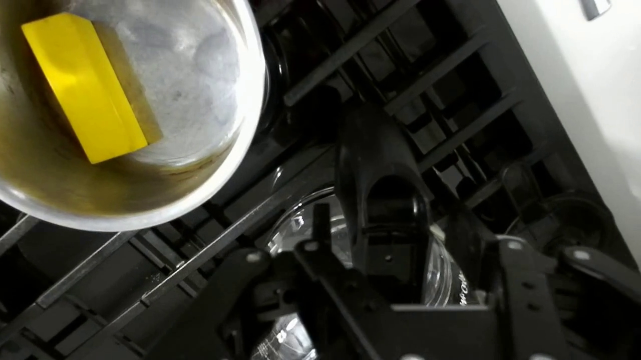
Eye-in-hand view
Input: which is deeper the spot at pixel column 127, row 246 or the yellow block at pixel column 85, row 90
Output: the spot at pixel column 127, row 246
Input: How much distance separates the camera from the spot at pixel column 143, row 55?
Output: 9.4 in
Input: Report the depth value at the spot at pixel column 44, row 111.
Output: 8.8 in
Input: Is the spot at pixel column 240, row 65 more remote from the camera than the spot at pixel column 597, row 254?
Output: yes
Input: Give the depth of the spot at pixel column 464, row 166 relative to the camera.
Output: 12.8 in
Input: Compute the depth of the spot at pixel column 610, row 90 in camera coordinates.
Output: 12.1 in
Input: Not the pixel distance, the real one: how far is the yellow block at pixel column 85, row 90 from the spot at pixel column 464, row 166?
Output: 11.3 in
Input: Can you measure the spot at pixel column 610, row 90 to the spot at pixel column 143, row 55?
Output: 14.3 in
